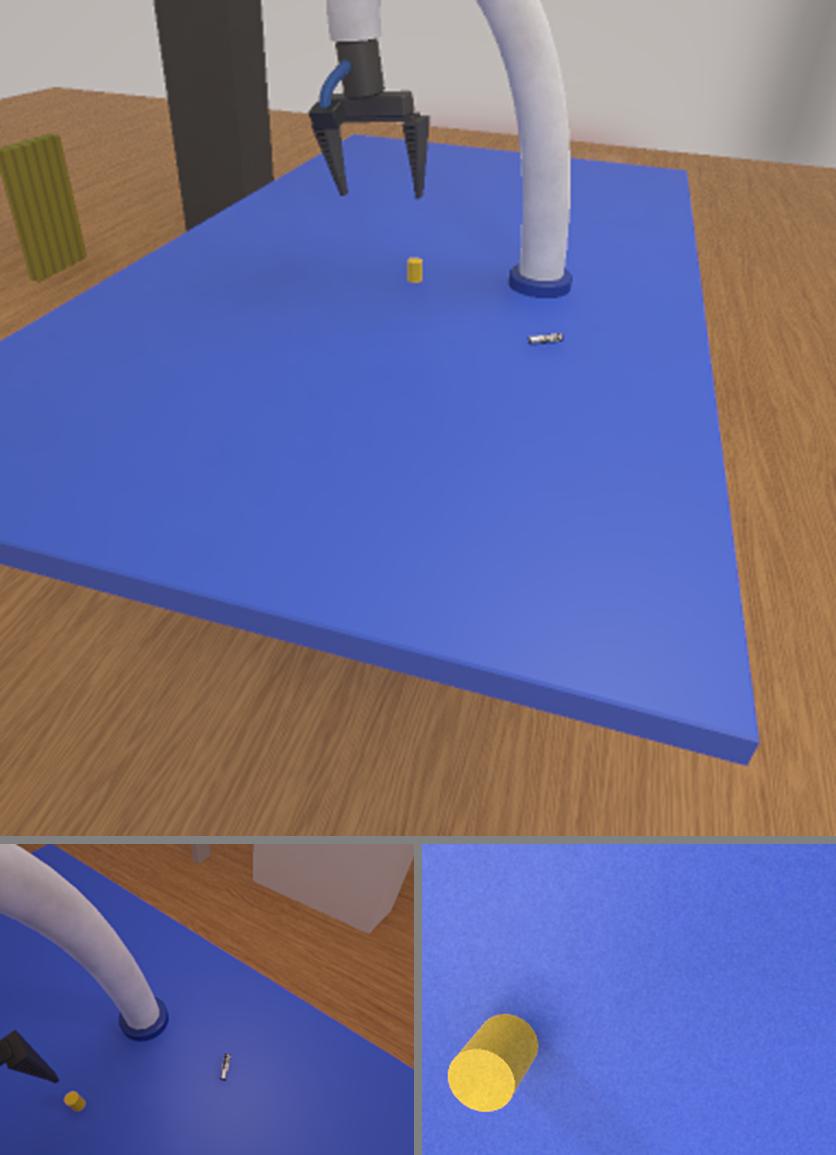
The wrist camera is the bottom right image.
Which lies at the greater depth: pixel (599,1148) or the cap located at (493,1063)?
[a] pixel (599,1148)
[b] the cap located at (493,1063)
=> a
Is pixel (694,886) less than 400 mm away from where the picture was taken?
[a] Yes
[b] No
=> a
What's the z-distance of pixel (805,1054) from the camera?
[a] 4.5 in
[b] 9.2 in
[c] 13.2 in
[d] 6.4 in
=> b
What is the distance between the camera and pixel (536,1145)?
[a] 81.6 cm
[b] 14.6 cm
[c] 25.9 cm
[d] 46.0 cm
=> c
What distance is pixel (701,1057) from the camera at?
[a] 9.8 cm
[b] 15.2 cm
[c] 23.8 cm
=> c
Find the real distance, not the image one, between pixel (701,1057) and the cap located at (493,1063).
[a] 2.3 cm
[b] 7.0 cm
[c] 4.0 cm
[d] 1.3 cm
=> b
